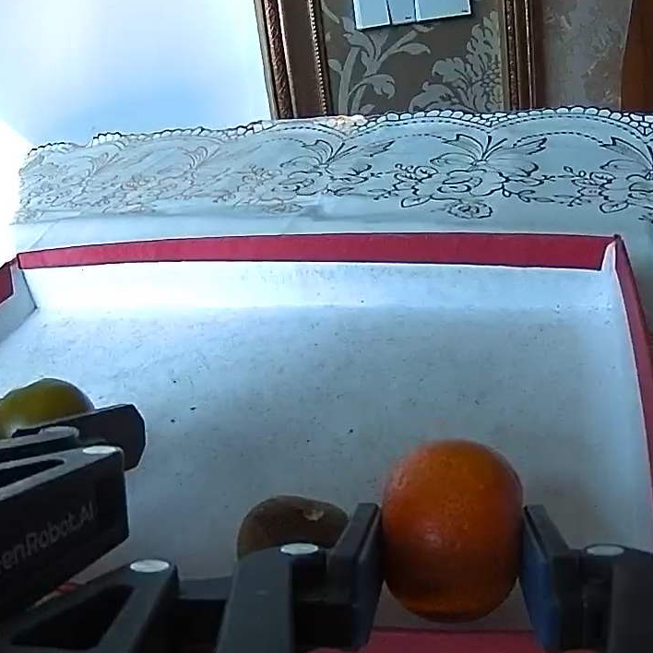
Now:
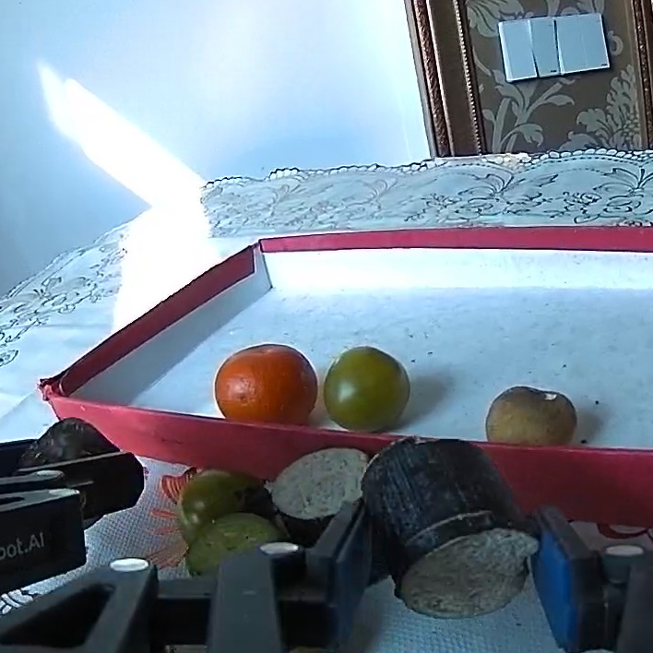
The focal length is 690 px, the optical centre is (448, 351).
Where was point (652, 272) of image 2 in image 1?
[478, 287]
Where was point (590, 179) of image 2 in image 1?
[429, 148]
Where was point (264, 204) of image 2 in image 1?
[78, 177]
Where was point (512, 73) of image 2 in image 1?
[362, 20]
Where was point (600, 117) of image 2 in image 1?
[459, 67]
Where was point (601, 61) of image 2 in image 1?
[462, 7]
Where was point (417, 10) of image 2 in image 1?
out of view
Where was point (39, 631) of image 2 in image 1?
on the gripper
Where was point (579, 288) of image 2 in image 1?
[389, 304]
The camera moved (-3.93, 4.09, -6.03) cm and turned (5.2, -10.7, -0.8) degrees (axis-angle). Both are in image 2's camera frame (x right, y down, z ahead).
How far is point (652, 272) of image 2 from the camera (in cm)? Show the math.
In image 1: (478, 287)
Lens distortion: too large to triangulate
Depth ≈ 34.9 cm
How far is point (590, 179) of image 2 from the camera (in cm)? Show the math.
In image 1: (429, 148)
Lens distortion: too large to triangulate
Depth ≈ 56.7 cm
